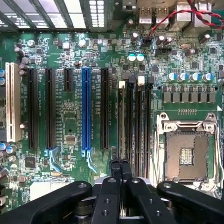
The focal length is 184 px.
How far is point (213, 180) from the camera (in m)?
0.214
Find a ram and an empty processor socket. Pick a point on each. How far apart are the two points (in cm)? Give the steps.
Ram: pixel (122, 116), depth ~ 20.9 cm
Empty processor socket: pixel (188, 154), depth ~ 21.3 cm
Difference across the image ~ 8.9 cm
Depth difference = 21.3 - 20.9 = 0.4 cm
Distance = sqrt(difference across the image**2 + depth difference**2) = sqrt(8.9**2 + 0.4**2) = 8.9 cm
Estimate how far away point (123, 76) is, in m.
0.204
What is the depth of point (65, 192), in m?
0.094
